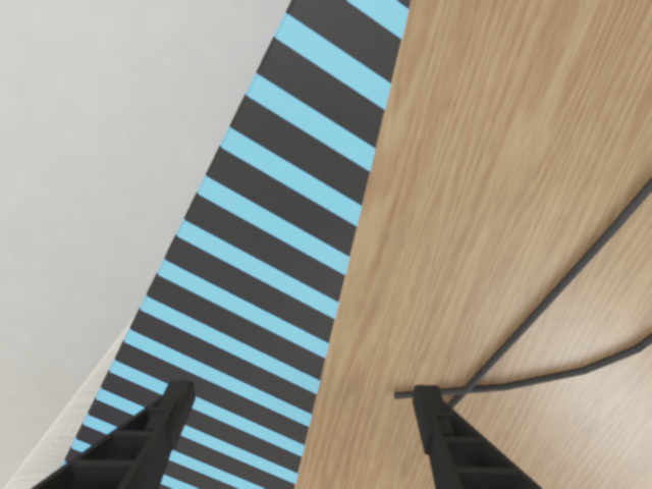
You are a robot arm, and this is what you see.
In this image, the depth of point (224, 146) is roughly 9.4 inches.
In terms of distance to the camera, between point (22, 340) and point (348, 375) the larger belongs to point (22, 340).
Point (31, 409) appears at a camera distance of 56.1 inches.
Between point (585, 142) and point (636, 351), the more distant from the lens is point (636, 351).
